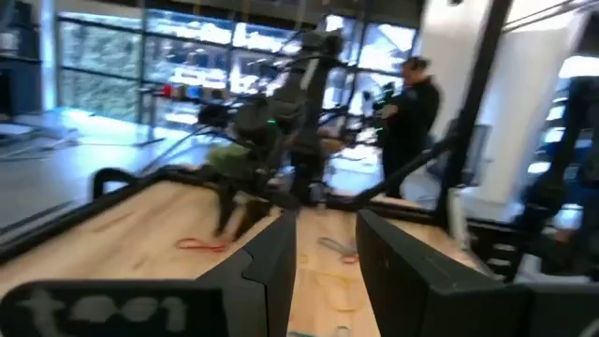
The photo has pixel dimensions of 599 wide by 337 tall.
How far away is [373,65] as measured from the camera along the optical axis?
12.211ft

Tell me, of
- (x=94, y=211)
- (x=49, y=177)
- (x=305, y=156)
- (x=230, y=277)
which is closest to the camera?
(x=230, y=277)

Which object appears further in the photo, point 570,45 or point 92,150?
point 92,150

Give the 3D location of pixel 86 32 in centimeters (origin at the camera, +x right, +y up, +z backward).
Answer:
(-300.2, 194.4, -418.7)

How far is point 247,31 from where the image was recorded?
12.899 feet

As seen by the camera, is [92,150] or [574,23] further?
[92,150]

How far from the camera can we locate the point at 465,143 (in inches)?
29.92

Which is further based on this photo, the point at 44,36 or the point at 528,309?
the point at 44,36

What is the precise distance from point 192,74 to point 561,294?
459.1 centimetres

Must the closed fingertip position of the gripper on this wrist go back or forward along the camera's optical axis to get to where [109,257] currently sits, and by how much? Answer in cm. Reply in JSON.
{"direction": "forward", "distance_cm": 32.3}

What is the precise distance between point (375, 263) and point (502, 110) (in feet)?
13.45

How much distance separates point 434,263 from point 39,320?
69 mm

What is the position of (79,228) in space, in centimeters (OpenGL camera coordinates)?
(-36.4, -9.4, -49.1)

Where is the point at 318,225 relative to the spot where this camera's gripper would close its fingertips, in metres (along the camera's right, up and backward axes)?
(0.029, -0.102, -0.575)

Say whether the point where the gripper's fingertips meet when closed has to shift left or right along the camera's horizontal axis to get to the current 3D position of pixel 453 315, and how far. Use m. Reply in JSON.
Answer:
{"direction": "right", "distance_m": 0.016}

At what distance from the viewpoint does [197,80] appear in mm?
4155

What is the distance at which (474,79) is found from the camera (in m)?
0.72

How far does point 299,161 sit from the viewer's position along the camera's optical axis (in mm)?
753

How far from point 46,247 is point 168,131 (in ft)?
14.08

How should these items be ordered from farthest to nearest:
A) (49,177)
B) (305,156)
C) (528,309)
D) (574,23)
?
1. (574,23)
2. (49,177)
3. (305,156)
4. (528,309)

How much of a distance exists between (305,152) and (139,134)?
14.485ft

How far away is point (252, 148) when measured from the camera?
0.50 meters

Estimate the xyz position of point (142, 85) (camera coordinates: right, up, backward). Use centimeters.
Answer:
(-224.4, 121.2, -425.5)

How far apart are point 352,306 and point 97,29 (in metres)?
5.20

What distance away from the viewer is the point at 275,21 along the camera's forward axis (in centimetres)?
385.9

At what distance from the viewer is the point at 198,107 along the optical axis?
13.874 feet

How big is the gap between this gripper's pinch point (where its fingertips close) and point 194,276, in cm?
37.7
